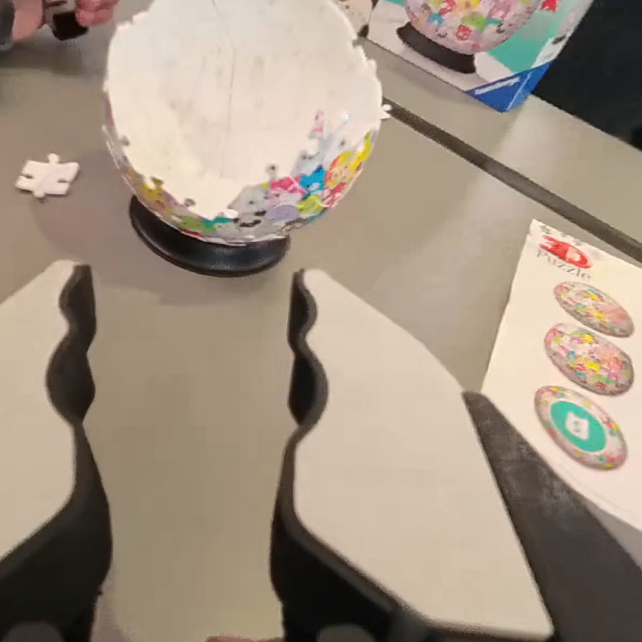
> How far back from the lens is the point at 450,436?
8.9 centimetres
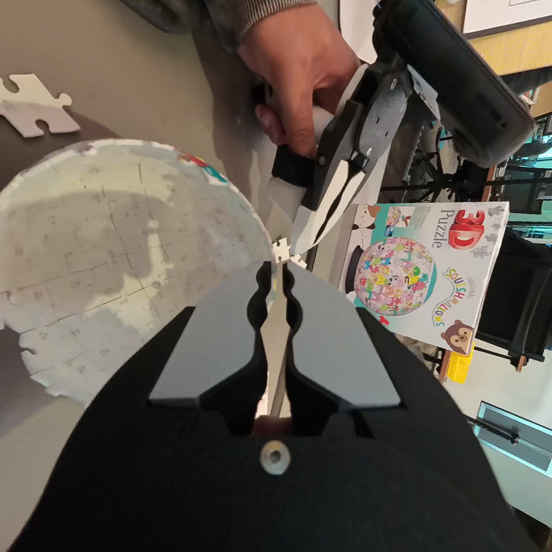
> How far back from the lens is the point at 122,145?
9.8 centimetres
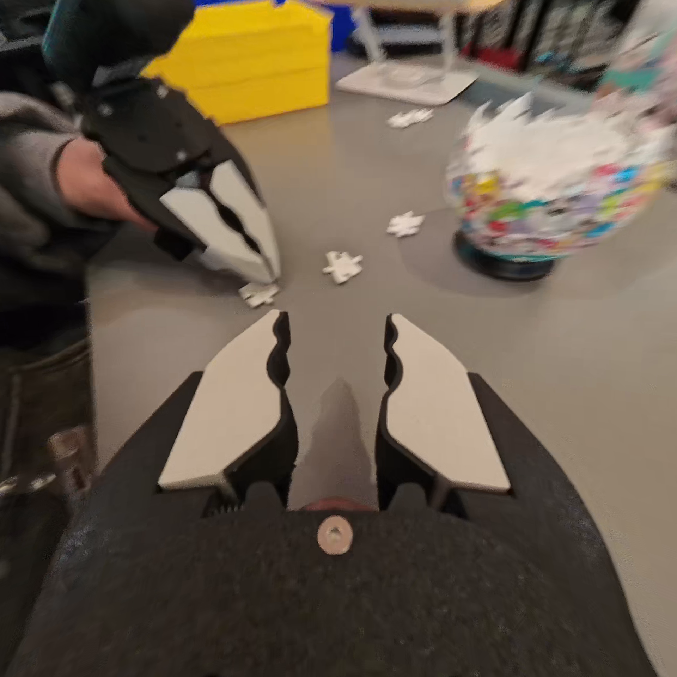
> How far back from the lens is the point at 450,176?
22.2 centimetres
